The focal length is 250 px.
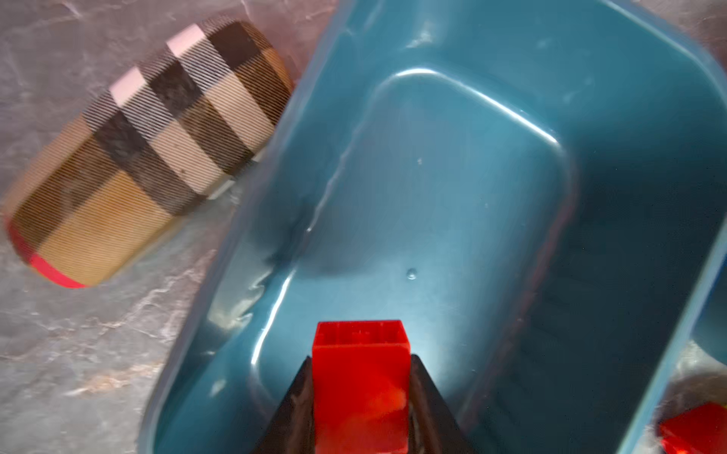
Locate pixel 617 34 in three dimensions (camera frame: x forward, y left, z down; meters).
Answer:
(0.098, -0.099, -0.069)

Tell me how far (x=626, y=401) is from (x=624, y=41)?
0.130 m

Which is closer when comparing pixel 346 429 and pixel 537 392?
pixel 346 429

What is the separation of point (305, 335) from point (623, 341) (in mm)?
150

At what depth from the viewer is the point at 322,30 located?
5.93 inches

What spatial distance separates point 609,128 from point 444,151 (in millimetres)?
79

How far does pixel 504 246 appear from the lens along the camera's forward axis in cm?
15.3

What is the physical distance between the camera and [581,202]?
0.477 feet

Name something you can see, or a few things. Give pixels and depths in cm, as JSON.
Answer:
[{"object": "red brick", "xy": [361, 385], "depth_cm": 8.0}]

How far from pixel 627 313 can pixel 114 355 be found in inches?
10.58

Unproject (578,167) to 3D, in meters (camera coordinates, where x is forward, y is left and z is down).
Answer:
(0.147, -0.125, -0.031)

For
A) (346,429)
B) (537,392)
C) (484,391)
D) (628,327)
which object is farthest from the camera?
(484,391)

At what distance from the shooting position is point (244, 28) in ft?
0.393

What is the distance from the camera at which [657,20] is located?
0.301 feet

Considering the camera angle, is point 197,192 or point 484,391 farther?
point 484,391

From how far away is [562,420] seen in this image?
11.3 cm

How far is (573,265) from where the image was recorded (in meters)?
0.137

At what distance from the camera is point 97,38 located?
0.152m
